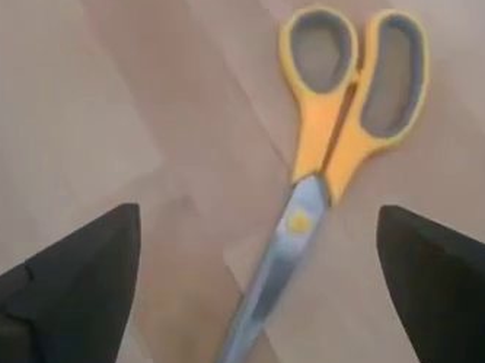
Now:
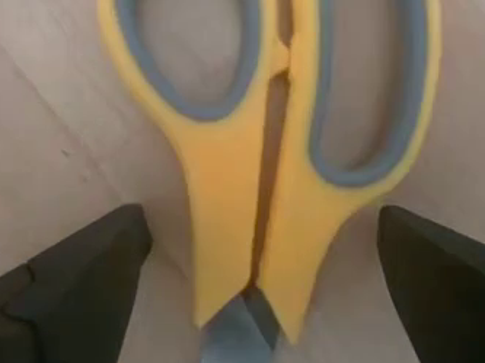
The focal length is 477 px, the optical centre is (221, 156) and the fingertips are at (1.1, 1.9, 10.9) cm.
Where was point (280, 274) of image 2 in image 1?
[335, 170]
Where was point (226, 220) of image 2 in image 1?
[311, 134]
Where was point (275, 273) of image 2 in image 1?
[333, 169]
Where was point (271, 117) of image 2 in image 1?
[344, 103]
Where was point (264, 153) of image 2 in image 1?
[338, 117]
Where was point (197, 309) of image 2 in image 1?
[292, 173]
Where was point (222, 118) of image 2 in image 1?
[324, 92]
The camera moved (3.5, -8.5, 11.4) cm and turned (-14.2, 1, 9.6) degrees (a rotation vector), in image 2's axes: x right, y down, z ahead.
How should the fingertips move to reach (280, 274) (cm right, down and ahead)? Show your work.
In image 1: (335, 170)
Lens distortion: small
Corrected for the turn = (335, 170) rotated by (14.2, -1, -9.6) degrees = (320, 32)
Disparity in y = 32 - 274 = -242 px
Pixels from centre = 32 - 156 = -124 px
Depth = (focal length * move down - pixels from centre * move ahead) / disparity = (477 * (-8.5) - (-124) * 11.4) / (-242) = (-4054.5 - (-1413.6)) / (-242) = -2640.9 / (-242) = 10.9 cm
Right of the camera = (x - centre x) * depth / focal length = (280 - 221) * 10.9 / 477 = 1.3 cm
Down from the camera = (y - centre y) * depth / focal length = (274 - 156) * 10.9 / 477 = 2.7 cm
From the fingertips = (right, down, depth) - fingertips = (1.3, 2.7, 10.9) - (1.1, 1.9, 10.9) = (0.2, 0.8, 0.0) cm
Between the fingers? yes
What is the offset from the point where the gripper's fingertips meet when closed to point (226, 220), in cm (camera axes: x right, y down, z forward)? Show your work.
In image 1: (311, 134)
Lens distortion: small
Corrected for the turn = (311, 134) rotated by (14.2, -1, -9.6) degrees = (291, -3)
Disparity in y = -3 - 220 = -223 px
Pixels from centre = -3 - 156 = -159 px
Depth = (focal length * move down - pixels from centre * move ahead) / disparity = (477 * (-8.5) - (-159) * 11.4) / (-223) = (-4054.5 - (-1812.6)) / (-223) = -2241.9 / (-223) = 10.1 cm
Right of the camera = (x - centre x) * depth / focal length = (226 - 221) * 10.1 / 477 = 0.1 cm
Down from the camera = (y - centre y) * depth / focal length = (220 - 156) * 10.1 / 477 = 1.4 cm
From the fingertips = (right, down, depth) - fingertips = (0.1, 1.4, 10.1) - (1.1, 1.9, 10.9) = (-1.0, -0.5, -0.8) cm
Between the fingers? yes
